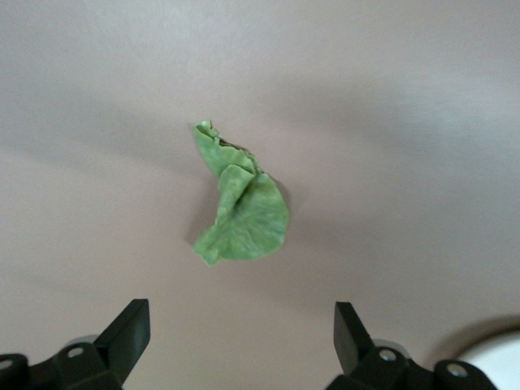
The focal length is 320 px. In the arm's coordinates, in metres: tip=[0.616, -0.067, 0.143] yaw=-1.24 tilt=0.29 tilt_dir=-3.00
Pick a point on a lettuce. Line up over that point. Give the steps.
Lettuce: pixel (240, 204)
Where the gripper would land: (259, 209)
Offset right in the picture ~ -0.018 m
Offset up in the picture ~ 0.005 m
Picture right, in the arm's axes = (cos(yaw), sin(yaw)) = (cos(-1.24), sin(-1.24)) = (0.325, -0.946)
Picture up, in the arm's axes = (-sin(yaw), cos(yaw)) = (0.946, 0.325)
Move = offset right * picture right + offset up * picture up = -0.018 * (0.325, -0.946) + 0.005 * (0.946, 0.325) = (-0.001, 0.019) m
Goal = tip + move = (0.616, -0.067) + (-0.001, 0.019) = (0.615, -0.048) m
Distance to move = sqrt((-0.001)**2 + 0.019**2) = 0.019 m
Lined up already (within 0.02 m)? 0.019 < 0.02, so yes
